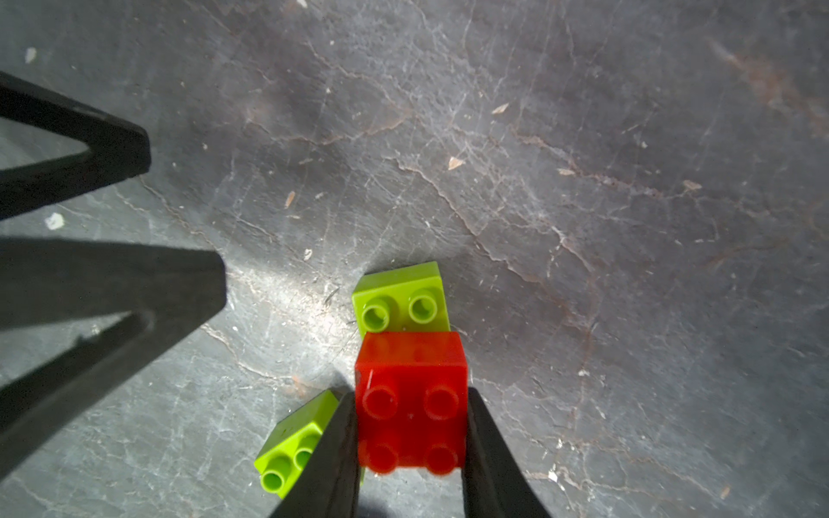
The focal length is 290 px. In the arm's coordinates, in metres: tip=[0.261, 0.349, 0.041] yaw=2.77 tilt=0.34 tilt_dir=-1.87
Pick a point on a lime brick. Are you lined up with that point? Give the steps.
Lime brick: pixel (402, 296)
Spot straight below the gripper: (410, 418)
Gap right in the picture ≈ -0.003 m
Gap up in the picture ≈ 0.035 m
Picture right, in the arm's axes = (cos(yaw), sin(yaw)) = (cos(2.77), sin(2.77)) = (-0.932, 0.363)
Picture up, in the arm's axes = (-sin(yaw), cos(yaw)) = (-0.363, -0.932)
Move = gap right * picture right + gap up * picture up = -0.003 * (-0.932, 0.363) + 0.035 * (-0.363, -0.932) = (-0.010, -0.034) m
New position = tip + move = (0.261, 0.349) + (-0.010, -0.034) = (0.251, 0.315) m
Length of the move = sqrt((-0.010)^2 + (-0.034)^2) = 0.035 m
Lined up (within 0.02 m)? 0.035 >= 0.02, so no
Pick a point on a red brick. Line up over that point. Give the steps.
Red brick: pixel (410, 364)
Spot straight below the gripper: (410, 418)
Gap right in the picture ≈ 0.001 m
Gap up in the picture ≈ 0.023 m
Picture right, in the arm's axes = (cos(yaw), sin(yaw)) = (cos(2.77), sin(2.77)) = (-0.932, 0.363)
Picture up, in the arm's axes = (-sin(yaw), cos(yaw)) = (-0.363, -0.932)
Move = gap right * picture right + gap up * picture up = 0.001 * (-0.932, 0.363) + 0.023 * (-0.363, -0.932) = (-0.009, -0.021) m
New position = tip + move = (0.261, 0.349) + (-0.009, -0.021) = (0.252, 0.328) m
Length of the move = sqrt((-0.009)^2 + (-0.021)^2) = 0.023 m
Lined up before moving (within 0.02 m)? 0.023 >= 0.02, so no
